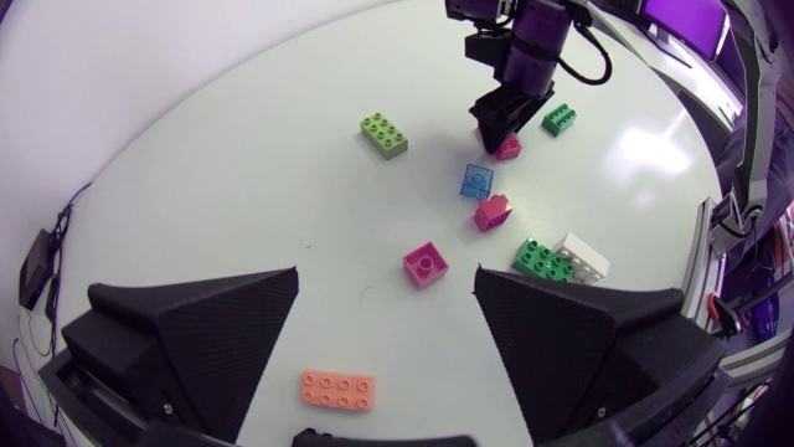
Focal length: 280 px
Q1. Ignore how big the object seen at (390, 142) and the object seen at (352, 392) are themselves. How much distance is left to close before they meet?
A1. 0.238 meters

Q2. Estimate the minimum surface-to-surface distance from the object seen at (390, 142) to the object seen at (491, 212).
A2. 0.116 meters

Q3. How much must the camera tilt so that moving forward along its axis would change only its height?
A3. 26°

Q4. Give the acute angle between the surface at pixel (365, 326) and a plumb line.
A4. 90°

